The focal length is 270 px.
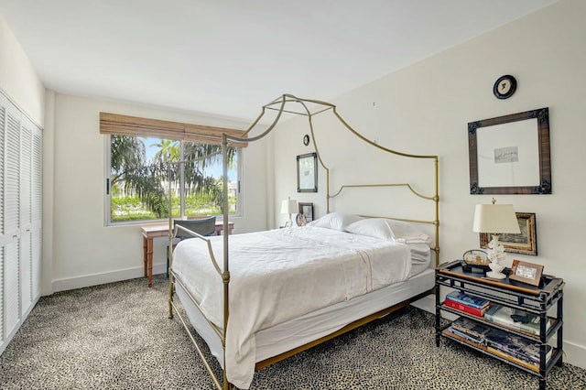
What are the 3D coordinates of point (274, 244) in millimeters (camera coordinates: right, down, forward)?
(-178, 472, 2557)

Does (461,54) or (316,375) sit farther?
(461,54)

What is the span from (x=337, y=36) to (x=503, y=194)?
1.94 m

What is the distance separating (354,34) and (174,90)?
2.36m

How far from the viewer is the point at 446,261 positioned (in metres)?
2.66

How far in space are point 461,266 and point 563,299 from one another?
67cm

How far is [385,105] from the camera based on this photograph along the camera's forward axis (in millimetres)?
3191

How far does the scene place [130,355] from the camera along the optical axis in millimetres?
2076

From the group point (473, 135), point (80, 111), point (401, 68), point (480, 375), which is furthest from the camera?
point (80, 111)

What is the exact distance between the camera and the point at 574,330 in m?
1.95

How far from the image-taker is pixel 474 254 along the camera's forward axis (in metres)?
2.22

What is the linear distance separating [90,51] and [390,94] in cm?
310

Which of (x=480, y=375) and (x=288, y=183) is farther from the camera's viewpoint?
(x=288, y=183)

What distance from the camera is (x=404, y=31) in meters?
2.31

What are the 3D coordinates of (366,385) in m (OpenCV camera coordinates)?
(0.47, 1.23, 1.73)

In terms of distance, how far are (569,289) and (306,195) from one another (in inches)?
124

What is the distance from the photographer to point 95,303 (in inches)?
121

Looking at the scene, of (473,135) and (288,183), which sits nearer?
(473,135)

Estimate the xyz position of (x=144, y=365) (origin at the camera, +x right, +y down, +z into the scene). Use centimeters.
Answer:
(-108, 123, 195)

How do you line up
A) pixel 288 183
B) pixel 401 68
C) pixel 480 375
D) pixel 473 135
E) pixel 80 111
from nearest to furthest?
pixel 480 375, pixel 473 135, pixel 401 68, pixel 80 111, pixel 288 183

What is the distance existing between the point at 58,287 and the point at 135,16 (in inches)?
134

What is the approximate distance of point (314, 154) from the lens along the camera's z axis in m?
4.24

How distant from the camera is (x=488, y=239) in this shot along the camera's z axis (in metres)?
2.34
